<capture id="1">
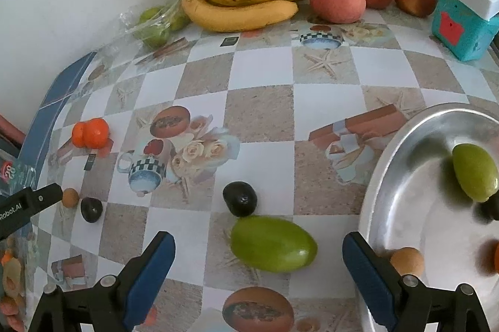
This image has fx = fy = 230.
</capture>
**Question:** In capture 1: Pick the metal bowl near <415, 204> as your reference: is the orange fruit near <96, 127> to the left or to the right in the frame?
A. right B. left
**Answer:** B.

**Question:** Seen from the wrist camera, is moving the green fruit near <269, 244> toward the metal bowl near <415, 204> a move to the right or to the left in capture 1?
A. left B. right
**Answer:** B.

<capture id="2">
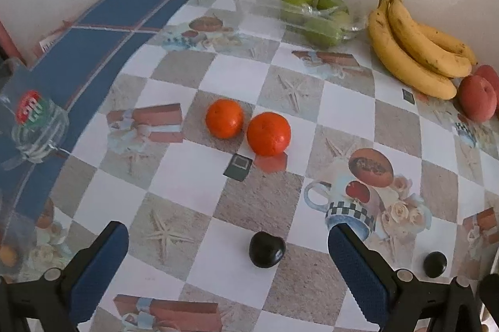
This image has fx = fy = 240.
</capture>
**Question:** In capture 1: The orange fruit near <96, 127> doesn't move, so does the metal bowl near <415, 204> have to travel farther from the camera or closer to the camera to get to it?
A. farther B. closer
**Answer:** A.

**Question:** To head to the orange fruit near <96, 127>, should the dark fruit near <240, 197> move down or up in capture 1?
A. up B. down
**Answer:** A.

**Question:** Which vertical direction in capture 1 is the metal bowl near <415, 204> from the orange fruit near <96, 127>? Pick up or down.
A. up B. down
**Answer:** B.

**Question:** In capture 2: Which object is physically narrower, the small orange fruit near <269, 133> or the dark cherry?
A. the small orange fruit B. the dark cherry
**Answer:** B.

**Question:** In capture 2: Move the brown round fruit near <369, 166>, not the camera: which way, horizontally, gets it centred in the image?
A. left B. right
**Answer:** A.

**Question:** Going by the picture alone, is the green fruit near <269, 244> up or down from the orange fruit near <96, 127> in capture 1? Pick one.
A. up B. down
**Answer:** B.

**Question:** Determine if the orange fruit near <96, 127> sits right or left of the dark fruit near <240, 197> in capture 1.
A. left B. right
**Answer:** A.

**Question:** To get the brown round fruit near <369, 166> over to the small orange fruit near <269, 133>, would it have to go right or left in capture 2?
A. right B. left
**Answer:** B.

